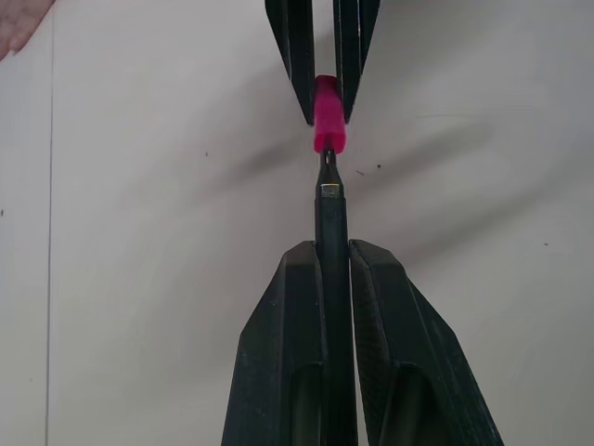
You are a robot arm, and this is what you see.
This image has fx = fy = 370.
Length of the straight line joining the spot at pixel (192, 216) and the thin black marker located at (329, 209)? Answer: Roughly 135mm
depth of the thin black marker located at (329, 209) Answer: Roughly 99mm
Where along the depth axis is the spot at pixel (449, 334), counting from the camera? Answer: Roughly 65mm
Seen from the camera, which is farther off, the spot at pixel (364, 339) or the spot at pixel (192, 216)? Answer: The spot at pixel (192, 216)
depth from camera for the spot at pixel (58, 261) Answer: Roughly 253mm
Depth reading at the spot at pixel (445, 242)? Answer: Roughly 153mm
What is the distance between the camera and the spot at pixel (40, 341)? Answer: Roughly 232mm
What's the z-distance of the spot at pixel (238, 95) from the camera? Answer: Roughly 237mm
